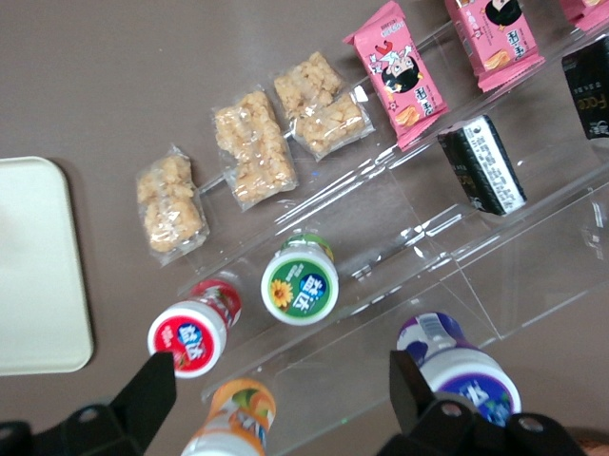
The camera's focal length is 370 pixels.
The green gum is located 0.10 m from the end effector's fingertips.
